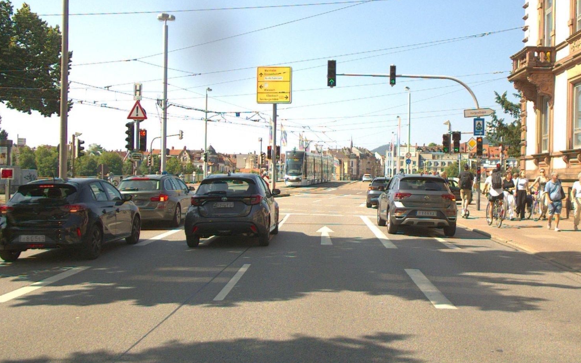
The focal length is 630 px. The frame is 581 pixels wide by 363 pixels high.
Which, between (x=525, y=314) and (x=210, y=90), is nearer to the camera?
(x=525, y=314)

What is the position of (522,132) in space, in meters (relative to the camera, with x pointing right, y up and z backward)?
(10.42, 2.10, -27.77)

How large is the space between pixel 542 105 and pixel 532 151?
6.82ft

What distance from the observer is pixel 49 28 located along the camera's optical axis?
143ft

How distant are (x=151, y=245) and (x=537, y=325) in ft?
30.5

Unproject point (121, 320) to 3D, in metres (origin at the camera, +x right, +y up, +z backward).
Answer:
(-1.78, -1.39, -6.79)

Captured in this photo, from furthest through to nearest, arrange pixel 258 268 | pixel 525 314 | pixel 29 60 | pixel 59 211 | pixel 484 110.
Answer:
pixel 29 60, pixel 484 110, pixel 59 211, pixel 258 268, pixel 525 314

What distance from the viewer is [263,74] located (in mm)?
41666

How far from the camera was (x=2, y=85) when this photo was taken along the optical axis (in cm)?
4091

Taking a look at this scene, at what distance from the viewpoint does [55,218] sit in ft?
37.1

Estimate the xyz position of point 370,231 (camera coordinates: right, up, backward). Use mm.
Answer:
(2133, -1276, -16791)

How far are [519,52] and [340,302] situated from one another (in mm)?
20658

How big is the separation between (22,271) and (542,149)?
21.4 meters

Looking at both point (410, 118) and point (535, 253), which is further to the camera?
point (410, 118)

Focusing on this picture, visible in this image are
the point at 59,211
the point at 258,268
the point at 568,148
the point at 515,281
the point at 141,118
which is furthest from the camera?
the point at 141,118

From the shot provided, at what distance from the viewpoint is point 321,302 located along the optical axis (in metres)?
7.58

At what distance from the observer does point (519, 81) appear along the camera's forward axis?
25936mm

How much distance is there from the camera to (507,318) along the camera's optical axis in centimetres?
681

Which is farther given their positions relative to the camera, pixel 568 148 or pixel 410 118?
pixel 410 118

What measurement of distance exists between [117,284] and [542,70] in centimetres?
2010

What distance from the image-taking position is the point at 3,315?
23.8 feet

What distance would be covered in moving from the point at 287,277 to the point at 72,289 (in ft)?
9.76

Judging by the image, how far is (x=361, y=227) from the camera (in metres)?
18.3
